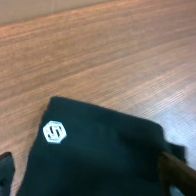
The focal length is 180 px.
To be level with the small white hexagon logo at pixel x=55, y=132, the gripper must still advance 5.6 centimetres.
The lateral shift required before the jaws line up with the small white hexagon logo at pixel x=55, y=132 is 2.7 centimetres to the left.
